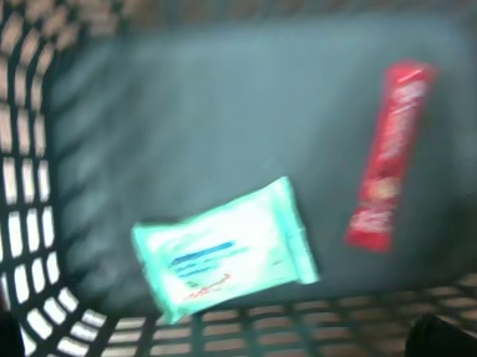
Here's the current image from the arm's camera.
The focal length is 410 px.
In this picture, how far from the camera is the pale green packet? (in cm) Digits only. 31.4
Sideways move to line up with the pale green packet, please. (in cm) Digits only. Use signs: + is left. -1.6
